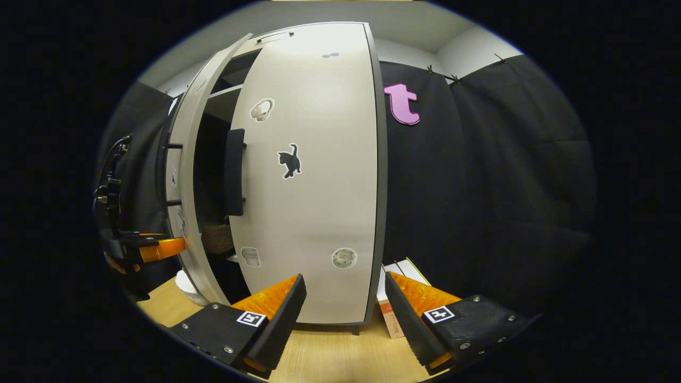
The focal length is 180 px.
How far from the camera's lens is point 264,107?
222 millimetres

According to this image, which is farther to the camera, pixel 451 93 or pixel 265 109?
pixel 451 93

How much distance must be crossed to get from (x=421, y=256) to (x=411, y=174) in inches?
17.89

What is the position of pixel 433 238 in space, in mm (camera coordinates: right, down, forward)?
(446, 232, 715)

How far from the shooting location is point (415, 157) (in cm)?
69.5

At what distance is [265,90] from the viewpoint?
8.63 inches

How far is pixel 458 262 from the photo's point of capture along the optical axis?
68.9 cm

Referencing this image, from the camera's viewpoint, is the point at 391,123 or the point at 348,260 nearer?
the point at 348,260

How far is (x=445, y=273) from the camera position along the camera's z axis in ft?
2.387

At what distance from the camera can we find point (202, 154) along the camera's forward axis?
15.51 inches

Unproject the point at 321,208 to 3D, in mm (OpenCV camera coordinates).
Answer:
(-29, 21, 247)

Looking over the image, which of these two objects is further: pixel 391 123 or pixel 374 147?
pixel 391 123

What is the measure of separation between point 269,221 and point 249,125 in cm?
17.7

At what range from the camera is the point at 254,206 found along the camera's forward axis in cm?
23.8

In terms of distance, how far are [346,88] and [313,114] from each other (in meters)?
0.082

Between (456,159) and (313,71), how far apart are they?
0.779 metres

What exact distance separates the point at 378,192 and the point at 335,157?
0.087 m

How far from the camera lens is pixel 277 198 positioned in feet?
0.785

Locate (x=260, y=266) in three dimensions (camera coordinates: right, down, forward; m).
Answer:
(-0.141, 0.142, 0.252)

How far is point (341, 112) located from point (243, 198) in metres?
0.215

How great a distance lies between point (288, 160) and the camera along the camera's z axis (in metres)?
0.234
